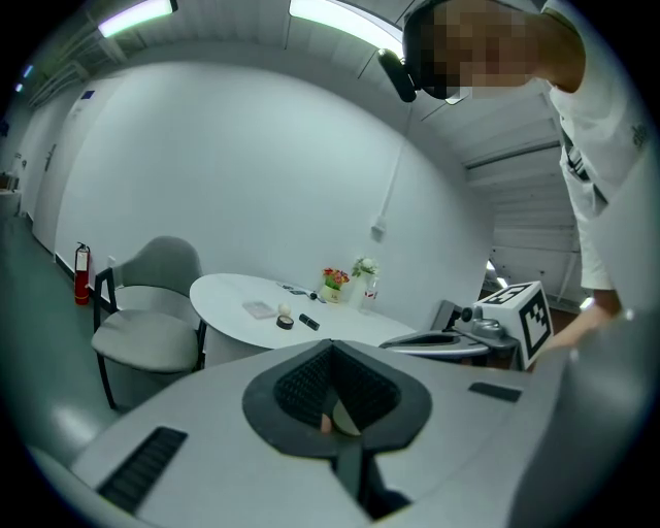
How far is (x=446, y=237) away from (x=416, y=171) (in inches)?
27.32

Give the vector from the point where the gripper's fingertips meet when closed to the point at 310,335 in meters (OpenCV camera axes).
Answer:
(-0.062, 0.162, 0.325)

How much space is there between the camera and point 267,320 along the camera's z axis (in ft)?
1.368

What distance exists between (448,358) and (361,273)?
87.7 centimetres

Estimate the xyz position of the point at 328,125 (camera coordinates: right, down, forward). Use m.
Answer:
(-0.005, -0.960, 0.869)

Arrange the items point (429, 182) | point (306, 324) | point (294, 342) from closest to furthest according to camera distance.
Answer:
point (294, 342), point (306, 324), point (429, 182)

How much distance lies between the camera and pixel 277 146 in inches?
31.69

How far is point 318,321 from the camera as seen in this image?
561 millimetres

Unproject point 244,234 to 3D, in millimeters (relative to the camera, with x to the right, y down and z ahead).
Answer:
(-482, -164, 819)

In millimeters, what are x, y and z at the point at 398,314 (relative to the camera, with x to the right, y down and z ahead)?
(583, 428, 1208)

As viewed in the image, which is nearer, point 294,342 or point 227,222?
point 294,342

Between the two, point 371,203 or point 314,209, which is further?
point 371,203

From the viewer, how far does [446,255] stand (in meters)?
1.327

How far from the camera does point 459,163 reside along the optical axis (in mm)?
1312

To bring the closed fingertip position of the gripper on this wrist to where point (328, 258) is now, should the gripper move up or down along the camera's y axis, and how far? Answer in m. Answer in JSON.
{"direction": "up", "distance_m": 0.085}

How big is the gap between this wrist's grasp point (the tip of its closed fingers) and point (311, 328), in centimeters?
41.0

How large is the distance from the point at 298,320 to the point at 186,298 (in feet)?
2.511

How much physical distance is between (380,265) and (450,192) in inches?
45.77

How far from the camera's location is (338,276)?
0.892m

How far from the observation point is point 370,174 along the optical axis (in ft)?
3.285

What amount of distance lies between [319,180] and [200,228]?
30.21 inches

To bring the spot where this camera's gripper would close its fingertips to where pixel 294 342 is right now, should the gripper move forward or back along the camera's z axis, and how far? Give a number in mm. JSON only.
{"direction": "forward", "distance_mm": 256}

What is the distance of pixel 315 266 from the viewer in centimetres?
96.0

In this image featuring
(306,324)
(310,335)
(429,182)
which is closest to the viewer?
(310,335)

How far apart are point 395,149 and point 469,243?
139.4 cm

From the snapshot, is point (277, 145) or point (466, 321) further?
point (277, 145)

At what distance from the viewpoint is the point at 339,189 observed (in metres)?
0.950
